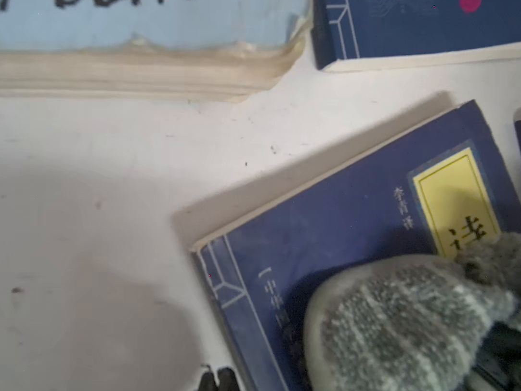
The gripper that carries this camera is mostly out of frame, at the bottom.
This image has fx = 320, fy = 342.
### Side offset from my fingertips to the dark blue book at pixel (x=422, y=195)? Tell me briefly.
From here, 0.082 meters right.

